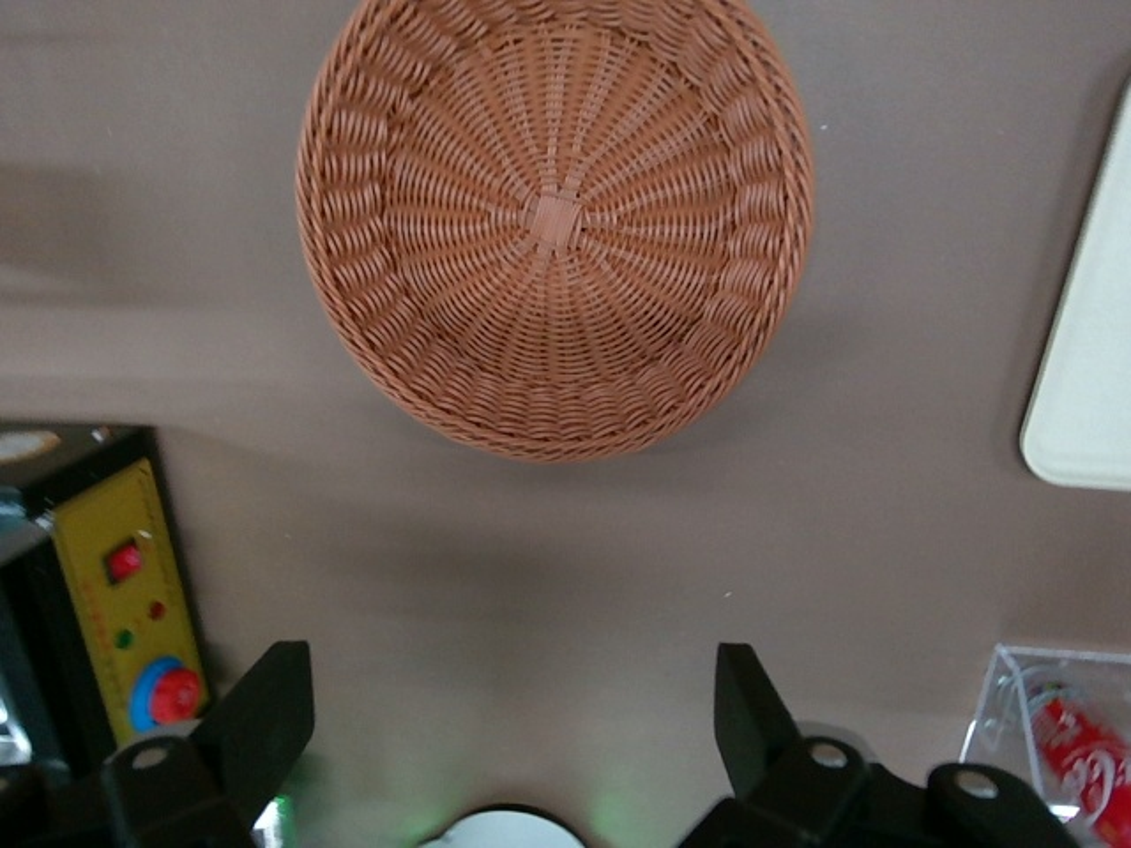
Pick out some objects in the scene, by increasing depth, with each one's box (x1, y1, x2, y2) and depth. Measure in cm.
1. brown wicker basket: [297, 0, 811, 461]; 43.3 cm
2. red soda can: [1027, 671, 1131, 848]; 43.8 cm
3. white plastic tray: [1021, 85, 1131, 491]; 44.8 cm
4. black and yellow machine: [0, 422, 210, 783]; 46.8 cm
5. white round object: [0, 431, 60, 465]; 47.3 cm
6. clear plastic container: [960, 645, 1131, 848]; 52.6 cm

